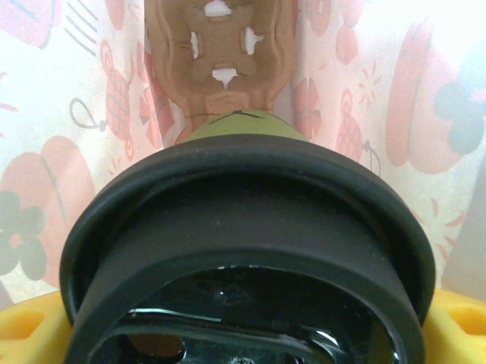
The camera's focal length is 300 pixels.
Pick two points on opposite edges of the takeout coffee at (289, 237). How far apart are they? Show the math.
Physical size ≈ 7.6 cm
Edges: (68, 237), (426, 237)
Apparent size = 426 - 68 = 358 px
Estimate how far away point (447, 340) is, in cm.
6.0
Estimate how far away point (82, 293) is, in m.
0.070
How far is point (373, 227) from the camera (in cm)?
6.4
